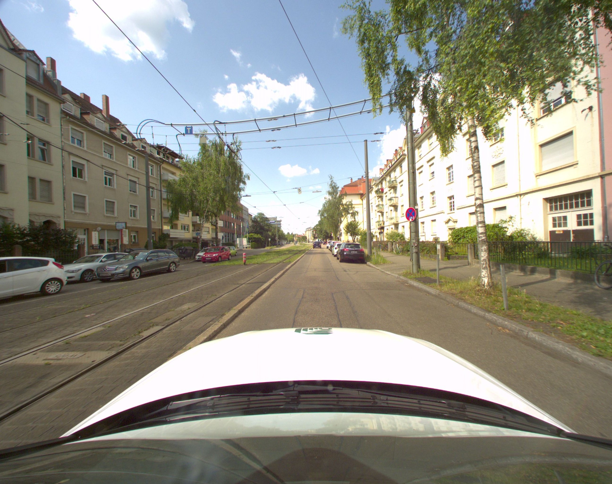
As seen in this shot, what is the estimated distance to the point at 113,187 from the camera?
1045 inches

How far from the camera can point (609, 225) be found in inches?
411

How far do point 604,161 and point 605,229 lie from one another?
10.1ft

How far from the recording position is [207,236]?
48.3 meters

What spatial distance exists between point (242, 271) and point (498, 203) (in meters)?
18.6

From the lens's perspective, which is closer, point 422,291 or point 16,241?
point 422,291

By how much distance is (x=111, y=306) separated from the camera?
5930 mm

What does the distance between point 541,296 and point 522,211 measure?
1296 cm

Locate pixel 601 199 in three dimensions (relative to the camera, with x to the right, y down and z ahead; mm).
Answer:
(13627, -1907, 10733)

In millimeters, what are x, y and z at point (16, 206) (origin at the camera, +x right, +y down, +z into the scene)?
(-21532, -2494, 16768)

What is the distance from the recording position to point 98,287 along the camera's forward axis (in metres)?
8.80

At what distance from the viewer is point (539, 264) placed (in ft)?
27.3

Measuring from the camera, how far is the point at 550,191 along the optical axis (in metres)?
13.1

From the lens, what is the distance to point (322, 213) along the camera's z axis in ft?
143

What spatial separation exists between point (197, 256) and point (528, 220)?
27.9m

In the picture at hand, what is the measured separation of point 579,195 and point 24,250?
109 ft

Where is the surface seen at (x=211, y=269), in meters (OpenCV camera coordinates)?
(-5.79, 1.68, 13.39)

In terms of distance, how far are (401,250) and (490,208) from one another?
721 centimetres

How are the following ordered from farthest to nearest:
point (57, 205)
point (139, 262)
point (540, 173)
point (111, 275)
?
point (57, 205) > point (540, 173) > point (139, 262) > point (111, 275)

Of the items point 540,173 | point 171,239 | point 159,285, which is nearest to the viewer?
point 159,285

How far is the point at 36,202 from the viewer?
63.0 feet

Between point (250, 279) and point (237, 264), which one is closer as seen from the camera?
point (250, 279)

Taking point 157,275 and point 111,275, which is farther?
point 157,275
